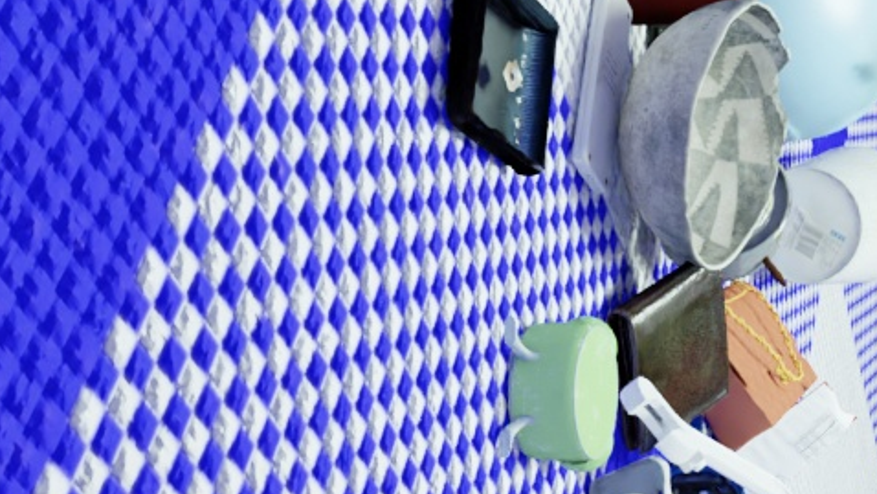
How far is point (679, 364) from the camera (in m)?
1.147
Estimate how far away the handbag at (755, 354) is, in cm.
133.0
